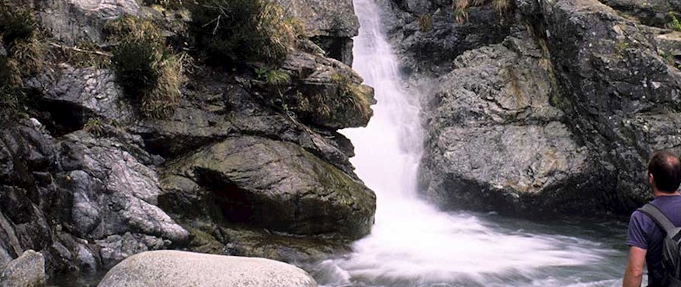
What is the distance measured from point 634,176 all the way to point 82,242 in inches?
441

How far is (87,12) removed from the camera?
12761mm

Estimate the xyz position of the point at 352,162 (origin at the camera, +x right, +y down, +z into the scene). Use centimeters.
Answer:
(28, 41, 1748)

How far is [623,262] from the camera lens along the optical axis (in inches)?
505

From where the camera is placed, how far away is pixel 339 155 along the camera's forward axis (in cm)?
1398

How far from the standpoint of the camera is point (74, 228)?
1117cm

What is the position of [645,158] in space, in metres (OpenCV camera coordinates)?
(6.43, 0.31, 16.14)

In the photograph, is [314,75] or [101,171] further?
[314,75]

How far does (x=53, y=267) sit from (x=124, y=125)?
261 centimetres

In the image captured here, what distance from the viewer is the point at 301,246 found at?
40.5 ft

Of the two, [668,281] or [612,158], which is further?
[612,158]

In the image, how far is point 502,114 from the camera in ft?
59.8

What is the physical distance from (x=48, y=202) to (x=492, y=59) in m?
11.7

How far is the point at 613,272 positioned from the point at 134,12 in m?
8.89

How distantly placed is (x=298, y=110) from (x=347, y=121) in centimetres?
96

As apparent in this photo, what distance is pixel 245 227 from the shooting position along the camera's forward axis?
488 inches

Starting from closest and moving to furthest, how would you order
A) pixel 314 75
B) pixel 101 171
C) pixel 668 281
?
1. pixel 668 281
2. pixel 101 171
3. pixel 314 75

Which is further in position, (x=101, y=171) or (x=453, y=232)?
(x=453, y=232)

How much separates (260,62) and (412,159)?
6034 millimetres

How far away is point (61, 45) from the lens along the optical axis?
12271 millimetres

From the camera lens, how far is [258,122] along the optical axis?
43.5ft

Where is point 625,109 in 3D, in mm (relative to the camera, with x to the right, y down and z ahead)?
(6155, -737, 16529)

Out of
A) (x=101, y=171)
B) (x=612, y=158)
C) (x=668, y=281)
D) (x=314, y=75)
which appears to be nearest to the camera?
(x=668, y=281)
